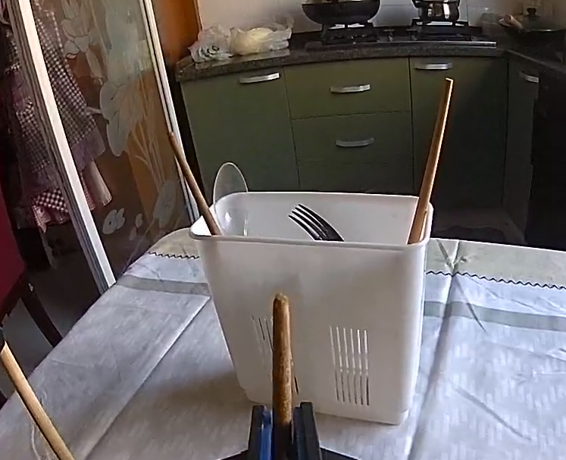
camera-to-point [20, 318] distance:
1.82 meters
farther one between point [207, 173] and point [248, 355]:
point [207, 173]
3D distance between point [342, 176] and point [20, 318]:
1.53 meters
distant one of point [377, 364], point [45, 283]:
point [45, 283]
